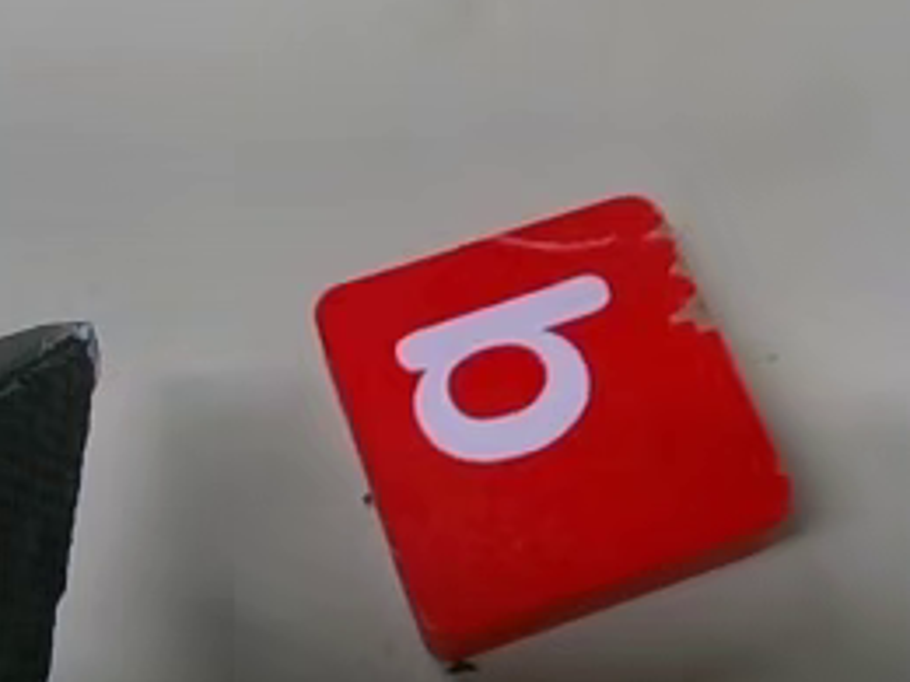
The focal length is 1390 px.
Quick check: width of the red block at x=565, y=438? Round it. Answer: 3 cm
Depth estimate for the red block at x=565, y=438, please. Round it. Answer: 10 cm
